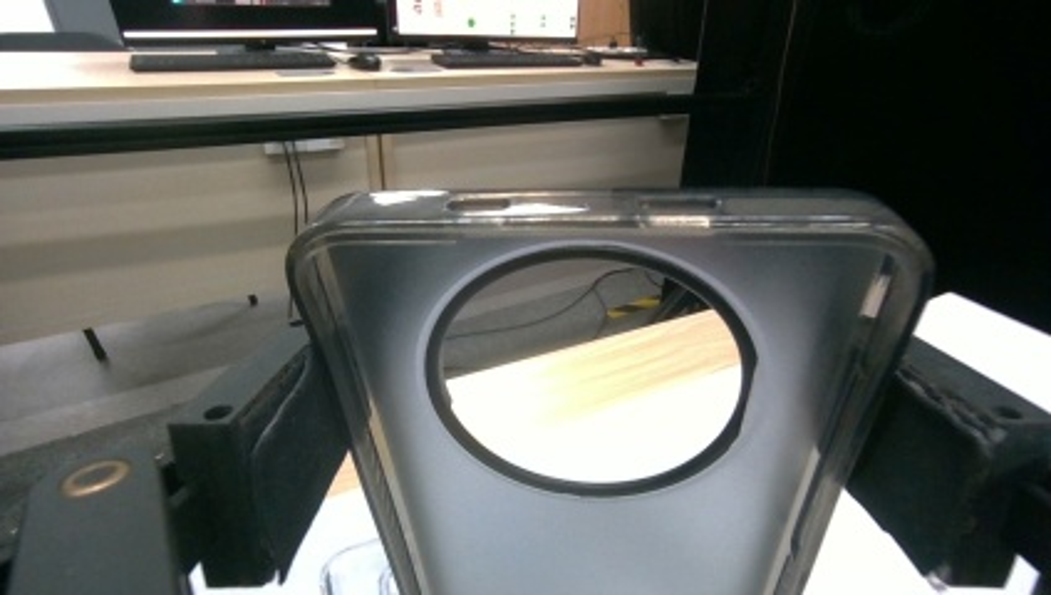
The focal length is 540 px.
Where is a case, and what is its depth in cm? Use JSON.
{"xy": [801, 261], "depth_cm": 6.5}
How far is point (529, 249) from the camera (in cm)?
6.7
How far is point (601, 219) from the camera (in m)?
0.07
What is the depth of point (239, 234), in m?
1.24
